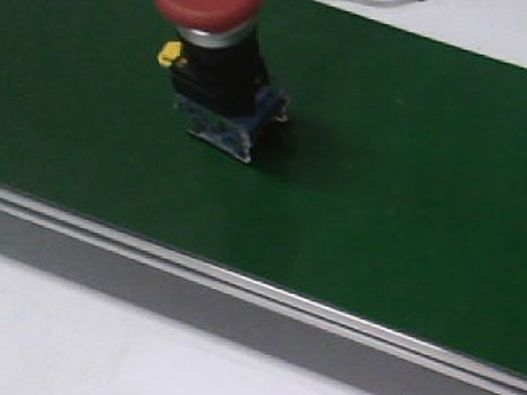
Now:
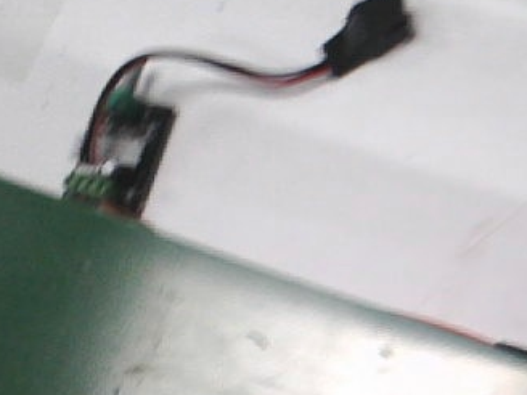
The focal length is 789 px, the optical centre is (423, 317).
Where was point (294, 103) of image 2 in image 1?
[392, 11]
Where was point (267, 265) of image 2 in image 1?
hidden
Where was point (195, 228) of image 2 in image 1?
hidden
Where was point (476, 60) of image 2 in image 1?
out of view
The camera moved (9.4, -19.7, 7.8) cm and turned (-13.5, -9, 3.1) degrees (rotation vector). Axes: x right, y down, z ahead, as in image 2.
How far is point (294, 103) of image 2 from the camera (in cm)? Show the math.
Match in image 1: (392, 11)
Lens distortion: small
Corrected for the turn = (392, 11) rotated by (13.5, 9, -3.1) degrees = (497, -233)
Shift in y = -233 - 103 = -336 px
Pixels from centre = -233 - 317 = -550 px
Depth = (focal length · move down - pixels from centre · move ahead) / shift = (789 · (-19.7) - (-550) · 7.8) / (-336) = (-15543.3 - (-4290)) / (-336) = -11253.3 / (-336) = 33.5 cm
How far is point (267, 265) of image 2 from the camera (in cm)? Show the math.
Match in image 1: hidden, so can't triangulate
Depth by eye ≈ 32.1 cm
